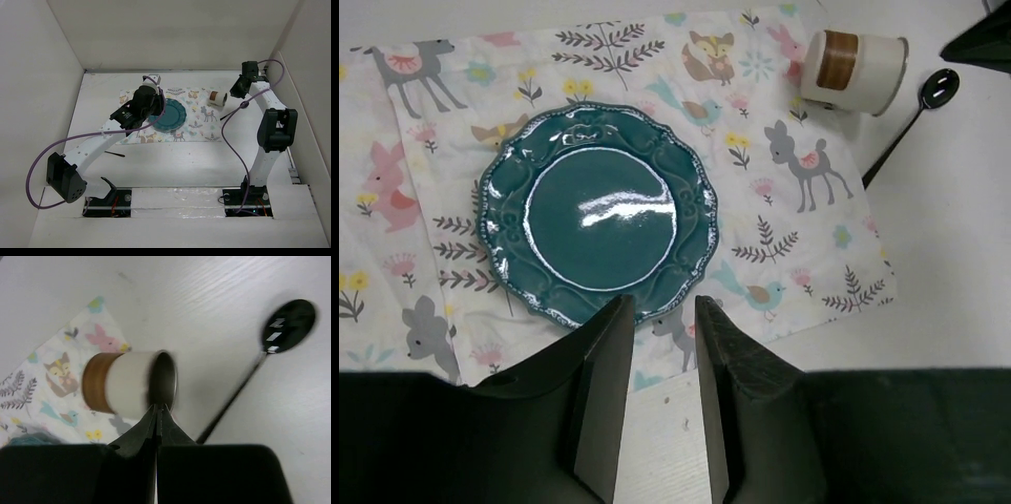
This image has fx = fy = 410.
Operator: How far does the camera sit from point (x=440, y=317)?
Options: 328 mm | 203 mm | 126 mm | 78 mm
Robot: 328 mm
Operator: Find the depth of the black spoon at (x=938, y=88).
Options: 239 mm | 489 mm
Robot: 489 mm
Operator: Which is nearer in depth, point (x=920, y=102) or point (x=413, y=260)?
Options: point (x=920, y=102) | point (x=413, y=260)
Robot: point (x=413, y=260)
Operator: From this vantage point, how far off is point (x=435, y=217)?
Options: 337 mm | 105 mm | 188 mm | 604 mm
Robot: 337 mm
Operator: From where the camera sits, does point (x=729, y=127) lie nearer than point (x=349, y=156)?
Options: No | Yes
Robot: No
